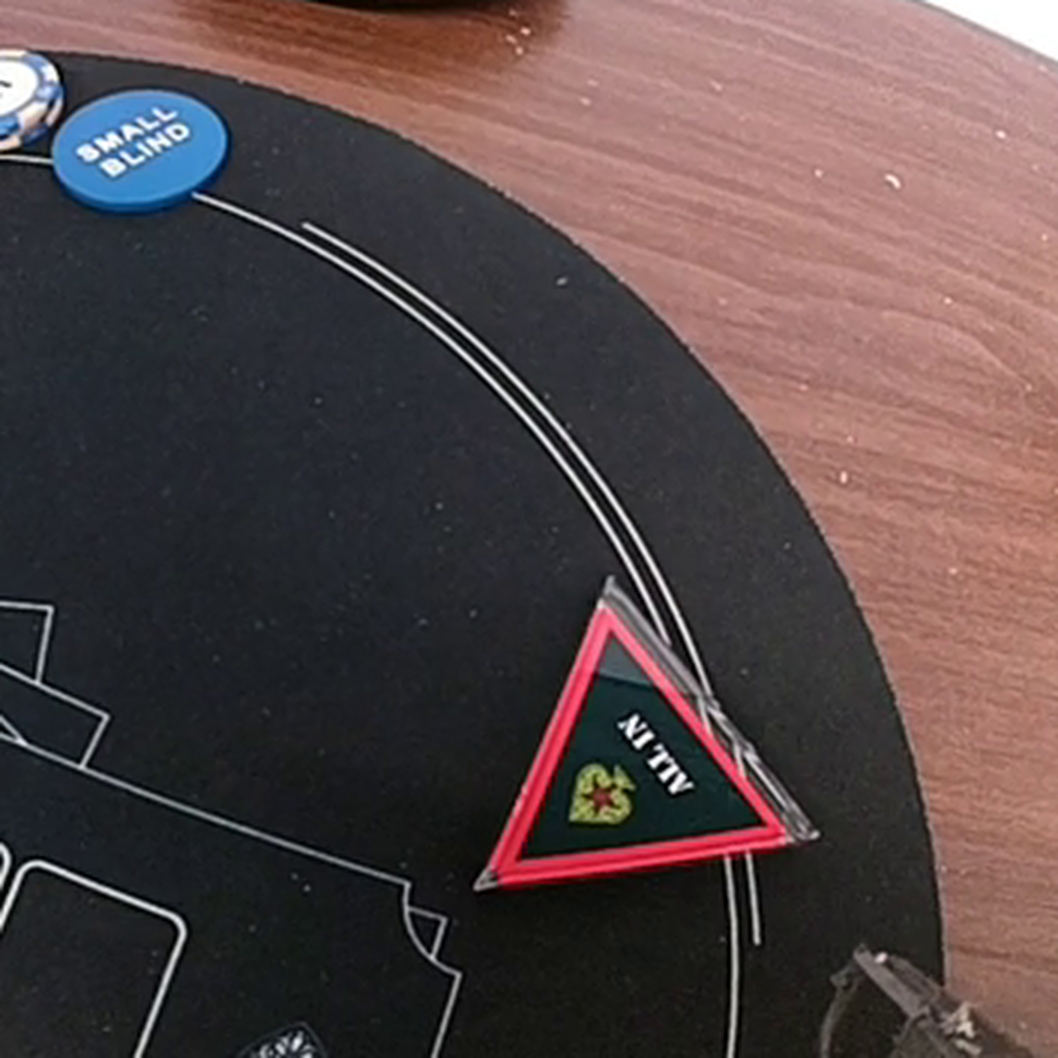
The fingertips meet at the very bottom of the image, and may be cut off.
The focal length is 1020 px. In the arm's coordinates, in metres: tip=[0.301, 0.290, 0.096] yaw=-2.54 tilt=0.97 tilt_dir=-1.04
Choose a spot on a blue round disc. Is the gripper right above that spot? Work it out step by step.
Blue round disc: pixel (133, 148)
Going straight down, the gripper lands at: (364, 1050)
Error right in the picture ≈ -0.066 m
Error up in the picture ≈ 0.219 m
Picture right, in the arm's axes = (cos(yaw), sin(yaw)) = (cos(-2.54), sin(-2.54)) = (-0.824, -0.566)
Picture up, in the arm's axes = (-sin(yaw), cos(yaw)) = (0.566, -0.824)
Move = error right · picture right + error up · picture up = -0.066 · (-0.824, -0.566) + 0.219 · (0.566, -0.824) = (0.178, -0.143) m
Target = tip + move = (0.301, 0.290) + (0.178, -0.143) = (0.479, 0.147) m
Length of the move = √(0.178² + (-0.143)²) = 0.228 m
Lined up (within 0.02 m)? 0.228 ≥ 0.02, so no
